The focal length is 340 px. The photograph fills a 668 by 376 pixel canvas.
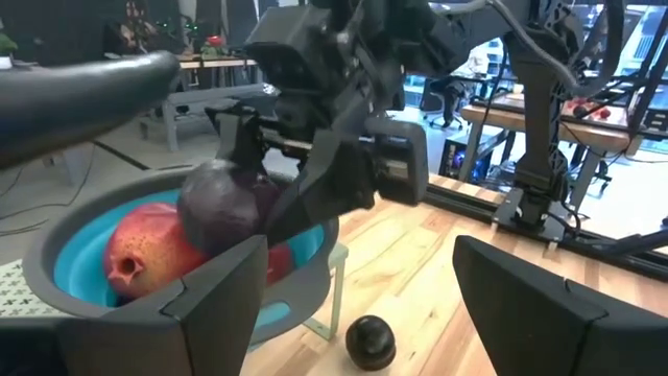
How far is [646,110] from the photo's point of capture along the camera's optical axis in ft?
5.926

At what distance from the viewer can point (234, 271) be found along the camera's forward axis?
77mm

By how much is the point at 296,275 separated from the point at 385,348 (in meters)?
0.226

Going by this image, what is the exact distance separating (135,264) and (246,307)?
0.178 meters

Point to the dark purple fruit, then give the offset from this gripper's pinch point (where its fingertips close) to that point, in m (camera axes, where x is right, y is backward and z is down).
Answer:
(221,202), offset (-0.078, -0.092, -0.013)

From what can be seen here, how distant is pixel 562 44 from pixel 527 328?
1.555ft

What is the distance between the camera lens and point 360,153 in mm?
196

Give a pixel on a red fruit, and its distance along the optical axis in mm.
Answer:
(147, 249), 224 mm

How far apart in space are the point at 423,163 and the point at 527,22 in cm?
33.0

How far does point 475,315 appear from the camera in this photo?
94 mm

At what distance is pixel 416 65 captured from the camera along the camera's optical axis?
0.930 feet

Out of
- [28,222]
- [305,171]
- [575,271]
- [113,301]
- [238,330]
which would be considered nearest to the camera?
[238,330]

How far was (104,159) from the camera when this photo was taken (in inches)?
132.99

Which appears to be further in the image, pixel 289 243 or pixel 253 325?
pixel 289 243

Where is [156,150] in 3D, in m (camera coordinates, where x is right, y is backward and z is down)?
(-1.958, -3.651, -0.444)

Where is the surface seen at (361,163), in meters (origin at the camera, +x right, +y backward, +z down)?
(0.015, -0.197, -0.016)

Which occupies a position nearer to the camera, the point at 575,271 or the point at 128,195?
the point at 128,195

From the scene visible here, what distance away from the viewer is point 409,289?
0.526 metres

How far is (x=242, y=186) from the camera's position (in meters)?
0.212
